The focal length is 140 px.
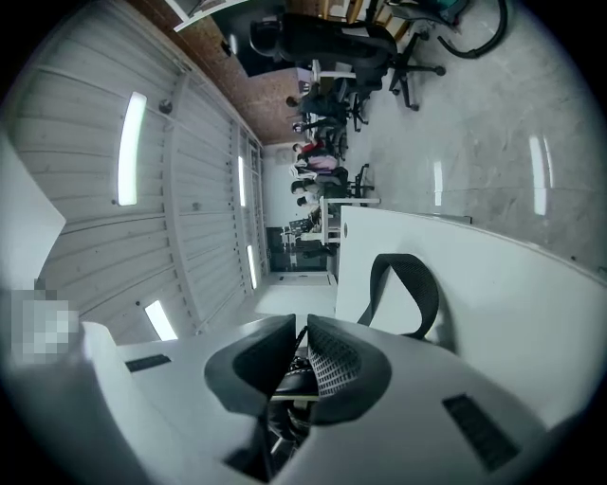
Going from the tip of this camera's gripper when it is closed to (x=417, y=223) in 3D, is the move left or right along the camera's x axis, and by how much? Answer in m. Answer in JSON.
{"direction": "right", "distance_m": 0.146}

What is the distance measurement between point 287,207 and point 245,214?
1.320 metres

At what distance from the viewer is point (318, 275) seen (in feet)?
15.958

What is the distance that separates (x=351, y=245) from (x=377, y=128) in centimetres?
192.9

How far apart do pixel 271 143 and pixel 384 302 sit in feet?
17.803

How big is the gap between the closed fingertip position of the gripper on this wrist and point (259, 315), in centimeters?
368.0

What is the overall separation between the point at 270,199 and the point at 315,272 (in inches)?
114.05

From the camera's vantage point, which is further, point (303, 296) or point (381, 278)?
point (303, 296)

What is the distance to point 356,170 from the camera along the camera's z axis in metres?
2.394

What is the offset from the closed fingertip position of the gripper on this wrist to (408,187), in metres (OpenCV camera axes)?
(0.964, -0.591, 0.971)

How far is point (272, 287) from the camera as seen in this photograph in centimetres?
425.4

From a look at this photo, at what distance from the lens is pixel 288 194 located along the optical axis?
4304mm

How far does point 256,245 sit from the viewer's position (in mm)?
4282

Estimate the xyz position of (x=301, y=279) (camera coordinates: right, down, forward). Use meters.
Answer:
(-0.074, 1.128, 4.629)

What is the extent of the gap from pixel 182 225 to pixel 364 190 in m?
2.922

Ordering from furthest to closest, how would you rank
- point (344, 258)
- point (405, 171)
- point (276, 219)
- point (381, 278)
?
point (276, 219) → point (405, 171) → point (344, 258) → point (381, 278)

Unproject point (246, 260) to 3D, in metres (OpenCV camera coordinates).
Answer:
(-1.548, 0.384, 3.693)

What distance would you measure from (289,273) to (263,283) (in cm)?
101.1

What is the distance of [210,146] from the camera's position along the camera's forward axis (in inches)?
87.61

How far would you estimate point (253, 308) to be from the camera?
337.2cm

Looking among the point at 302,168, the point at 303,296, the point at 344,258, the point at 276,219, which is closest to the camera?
the point at 344,258

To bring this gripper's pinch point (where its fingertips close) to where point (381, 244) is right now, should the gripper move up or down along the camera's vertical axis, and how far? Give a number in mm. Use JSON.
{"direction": "up", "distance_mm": 55}

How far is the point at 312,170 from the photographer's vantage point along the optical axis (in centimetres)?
184.2

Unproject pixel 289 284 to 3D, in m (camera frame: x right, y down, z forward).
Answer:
(-0.429, 1.224, 4.388)

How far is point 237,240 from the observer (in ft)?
11.692

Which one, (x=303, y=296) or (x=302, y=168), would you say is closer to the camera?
(x=302, y=168)

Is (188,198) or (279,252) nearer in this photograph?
(188,198)
